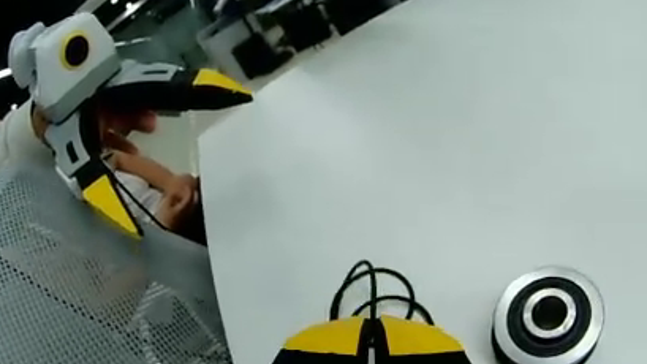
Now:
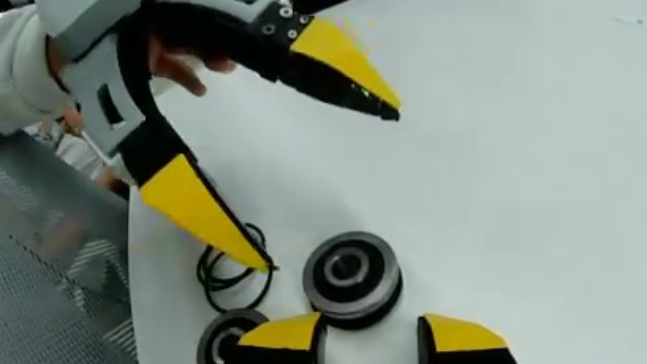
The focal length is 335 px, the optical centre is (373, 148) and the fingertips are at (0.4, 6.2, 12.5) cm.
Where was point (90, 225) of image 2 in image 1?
[149, 272]
